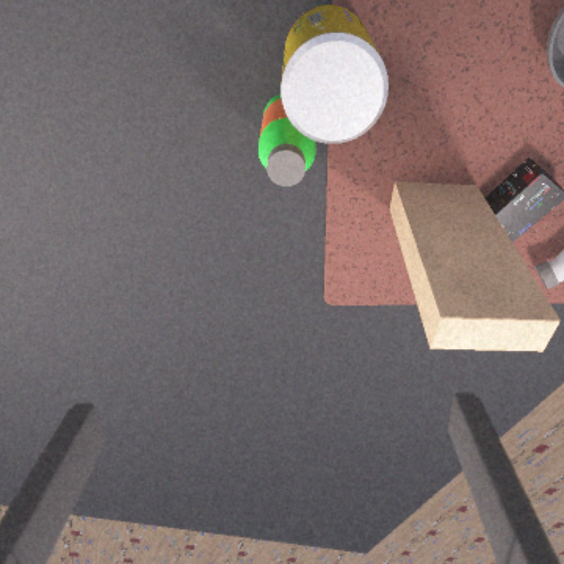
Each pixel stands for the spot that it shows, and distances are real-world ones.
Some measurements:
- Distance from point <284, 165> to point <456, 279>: 6.3 inches
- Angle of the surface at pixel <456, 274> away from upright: 0 degrees
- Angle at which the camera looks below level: 50 degrees
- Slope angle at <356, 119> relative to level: 0 degrees
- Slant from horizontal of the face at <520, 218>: 0 degrees
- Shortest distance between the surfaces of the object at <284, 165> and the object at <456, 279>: 4.1 inches
